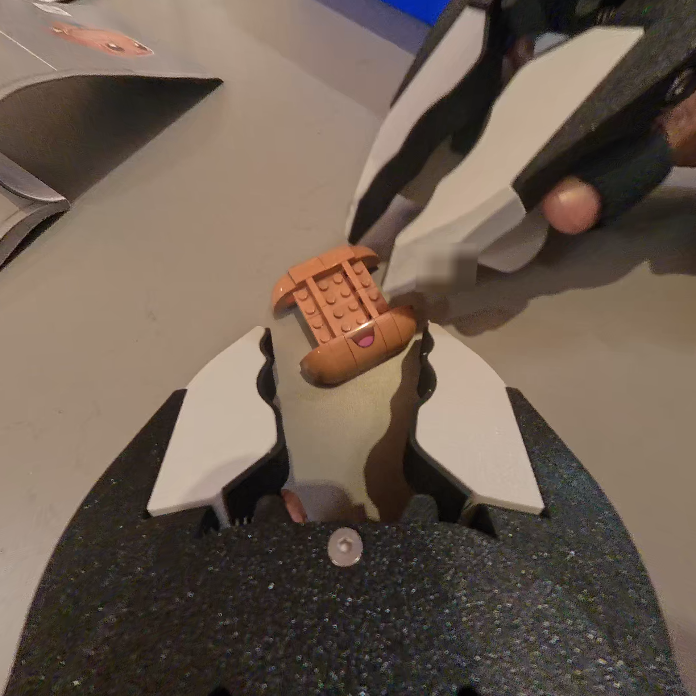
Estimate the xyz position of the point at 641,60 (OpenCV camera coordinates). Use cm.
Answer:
(6.9, -6.8, 6.9)

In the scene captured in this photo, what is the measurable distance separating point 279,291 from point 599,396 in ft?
0.547

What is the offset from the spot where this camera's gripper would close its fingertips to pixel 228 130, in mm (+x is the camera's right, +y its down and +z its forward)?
(-78, -134, 49)

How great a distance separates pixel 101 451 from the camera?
14.0 centimetres

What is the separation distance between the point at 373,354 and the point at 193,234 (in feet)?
0.425

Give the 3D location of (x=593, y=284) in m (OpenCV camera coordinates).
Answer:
(0.136, -0.035, 0.161)

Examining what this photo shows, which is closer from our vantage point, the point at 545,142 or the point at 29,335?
the point at 545,142

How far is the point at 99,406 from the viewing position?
0.476 ft

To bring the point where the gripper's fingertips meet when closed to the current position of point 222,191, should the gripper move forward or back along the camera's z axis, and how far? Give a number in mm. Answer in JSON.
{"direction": "forward", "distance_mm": 36}

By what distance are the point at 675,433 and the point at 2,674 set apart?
1.014 ft

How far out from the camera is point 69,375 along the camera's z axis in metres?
0.149

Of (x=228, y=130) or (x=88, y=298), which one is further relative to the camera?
(x=228, y=130)

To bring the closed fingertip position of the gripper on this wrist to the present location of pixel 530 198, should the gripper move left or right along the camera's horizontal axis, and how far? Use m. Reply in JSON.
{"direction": "right", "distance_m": 0.056}

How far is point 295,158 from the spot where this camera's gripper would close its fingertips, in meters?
0.123

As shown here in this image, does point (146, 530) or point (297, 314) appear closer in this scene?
point (146, 530)

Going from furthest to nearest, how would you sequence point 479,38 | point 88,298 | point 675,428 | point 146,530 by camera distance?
point 88,298
point 675,428
point 479,38
point 146,530

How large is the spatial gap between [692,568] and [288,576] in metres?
0.185

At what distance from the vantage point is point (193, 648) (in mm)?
40

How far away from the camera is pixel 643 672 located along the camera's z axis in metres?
0.040

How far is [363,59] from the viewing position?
210 mm

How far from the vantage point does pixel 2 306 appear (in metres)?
0.160

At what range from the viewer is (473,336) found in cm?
15.4

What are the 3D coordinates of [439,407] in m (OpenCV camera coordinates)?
(0.026, 0.017, 0.083)

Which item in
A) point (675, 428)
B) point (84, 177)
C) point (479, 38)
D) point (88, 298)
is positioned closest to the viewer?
point (479, 38)

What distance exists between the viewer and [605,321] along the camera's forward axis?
0.510 ft

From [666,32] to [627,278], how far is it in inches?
5.12

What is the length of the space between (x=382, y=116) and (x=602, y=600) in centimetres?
24.6
